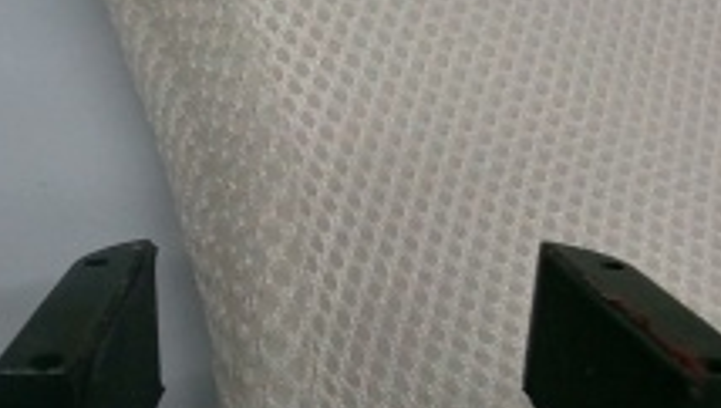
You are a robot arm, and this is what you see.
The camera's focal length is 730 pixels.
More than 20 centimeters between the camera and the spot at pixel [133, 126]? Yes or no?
no
